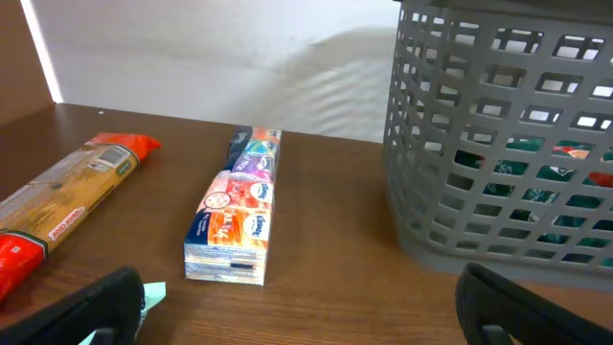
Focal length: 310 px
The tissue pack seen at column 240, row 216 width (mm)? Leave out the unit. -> 72
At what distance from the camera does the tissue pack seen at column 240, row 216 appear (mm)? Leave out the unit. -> 300
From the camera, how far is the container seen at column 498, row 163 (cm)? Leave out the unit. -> 25.3
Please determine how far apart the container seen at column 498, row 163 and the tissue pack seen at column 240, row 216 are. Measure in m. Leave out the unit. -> 0.231
